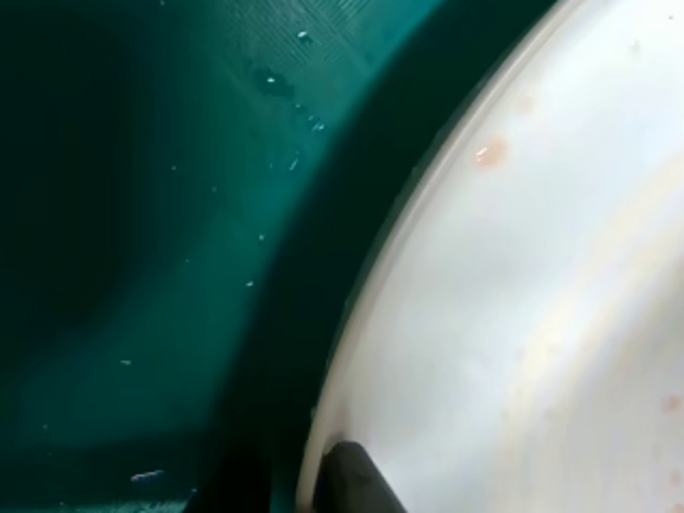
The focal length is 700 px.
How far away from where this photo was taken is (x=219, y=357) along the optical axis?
0.306 ft

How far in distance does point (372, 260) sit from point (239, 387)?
0.03 metres

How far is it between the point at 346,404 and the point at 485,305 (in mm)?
23

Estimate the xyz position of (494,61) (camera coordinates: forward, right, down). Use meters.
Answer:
(0.090, 0.019, -0.025)

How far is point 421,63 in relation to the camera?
0.09m

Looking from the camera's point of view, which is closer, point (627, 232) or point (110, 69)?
point (110, 69)

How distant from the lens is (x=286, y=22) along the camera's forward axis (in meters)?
0.08

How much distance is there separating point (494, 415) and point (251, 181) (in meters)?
0.05

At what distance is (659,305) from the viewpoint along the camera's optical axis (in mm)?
106

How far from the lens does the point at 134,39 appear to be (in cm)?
7.9

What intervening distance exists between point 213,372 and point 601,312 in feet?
0.18

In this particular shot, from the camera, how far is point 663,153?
0.10 m

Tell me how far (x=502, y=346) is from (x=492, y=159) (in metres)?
0.03

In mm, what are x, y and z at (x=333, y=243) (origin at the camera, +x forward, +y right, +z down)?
(93, -1, -2)

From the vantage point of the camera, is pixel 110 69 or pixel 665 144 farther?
pixel 665 144

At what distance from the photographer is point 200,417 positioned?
95mm

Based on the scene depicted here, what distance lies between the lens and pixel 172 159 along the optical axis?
8.4cm

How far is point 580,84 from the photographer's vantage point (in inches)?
3.61

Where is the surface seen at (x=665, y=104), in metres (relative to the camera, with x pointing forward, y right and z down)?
(0.097, 0.044, -0.021)

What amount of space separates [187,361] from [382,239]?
3.1 cm
